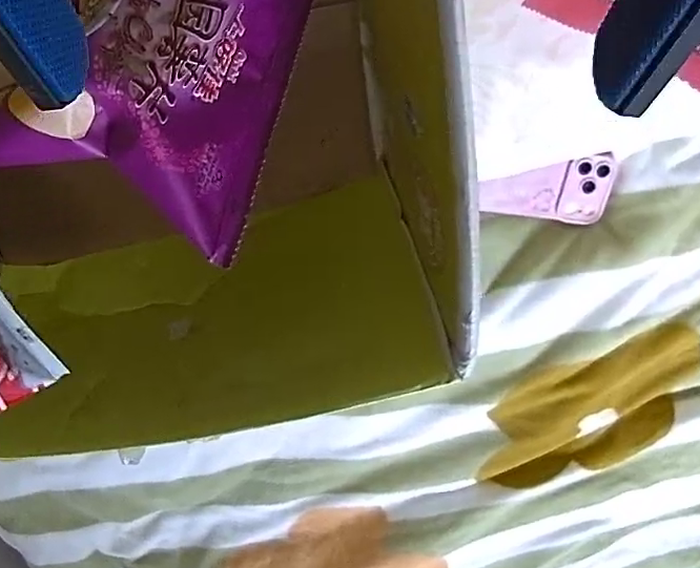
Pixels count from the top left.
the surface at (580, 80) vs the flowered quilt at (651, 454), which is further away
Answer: flowered quilt at (651, 454)
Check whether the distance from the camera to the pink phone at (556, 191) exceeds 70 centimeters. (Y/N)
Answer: N.
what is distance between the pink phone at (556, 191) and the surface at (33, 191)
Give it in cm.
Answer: 43.8
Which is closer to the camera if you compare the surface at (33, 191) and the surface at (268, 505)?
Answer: surface at (33, 191)
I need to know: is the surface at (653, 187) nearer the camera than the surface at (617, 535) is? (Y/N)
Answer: Y.
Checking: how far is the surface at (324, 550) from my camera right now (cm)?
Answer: 79.3
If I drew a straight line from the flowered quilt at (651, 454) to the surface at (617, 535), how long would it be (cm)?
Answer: 17.1
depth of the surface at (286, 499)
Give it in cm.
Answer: 77.2
